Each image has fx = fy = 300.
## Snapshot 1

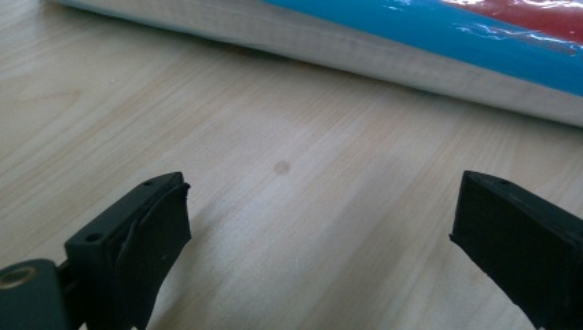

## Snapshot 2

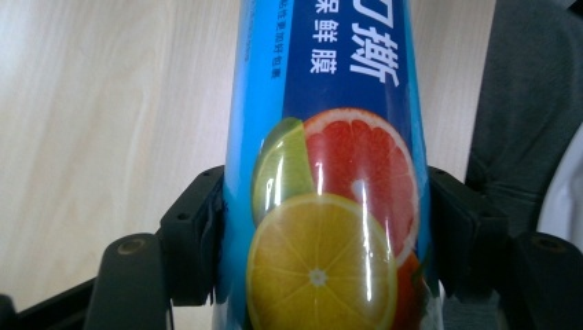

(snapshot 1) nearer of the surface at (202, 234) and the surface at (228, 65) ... The surface at (202, 234)
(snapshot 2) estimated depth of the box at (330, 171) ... 5.7 centimetres
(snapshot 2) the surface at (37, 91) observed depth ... 20.1 centimetres
